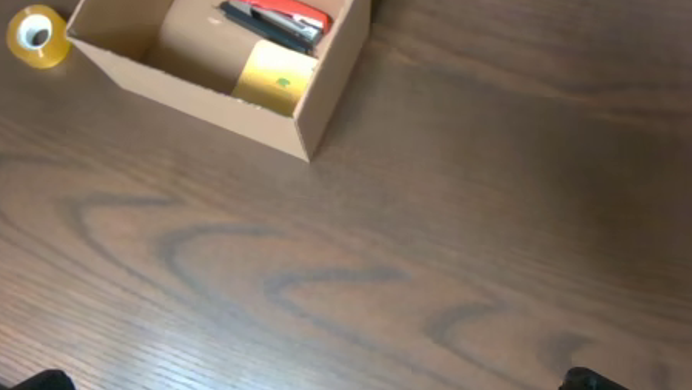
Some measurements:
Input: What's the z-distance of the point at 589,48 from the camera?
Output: It's about 45.5 centimeters away.
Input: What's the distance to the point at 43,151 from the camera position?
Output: Looks like 44.4 centimeters.
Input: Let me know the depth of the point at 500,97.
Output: Roughly 44.6 centimeters.
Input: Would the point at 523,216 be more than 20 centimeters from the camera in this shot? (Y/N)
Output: Y
